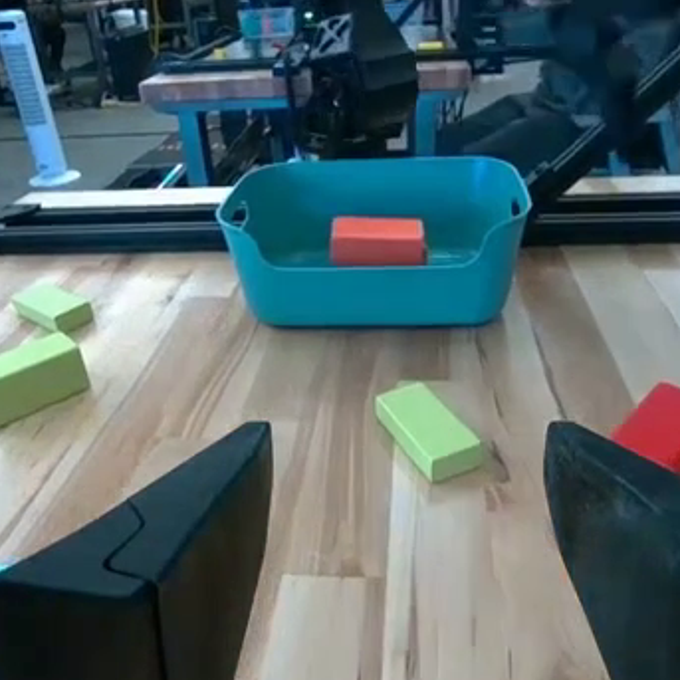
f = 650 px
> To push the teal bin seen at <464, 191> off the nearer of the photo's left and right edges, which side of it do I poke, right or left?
Left
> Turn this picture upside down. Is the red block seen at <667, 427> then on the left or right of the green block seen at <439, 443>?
Left
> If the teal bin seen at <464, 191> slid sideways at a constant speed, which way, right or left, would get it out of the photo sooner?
Right
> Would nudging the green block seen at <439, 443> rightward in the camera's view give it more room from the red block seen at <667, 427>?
No
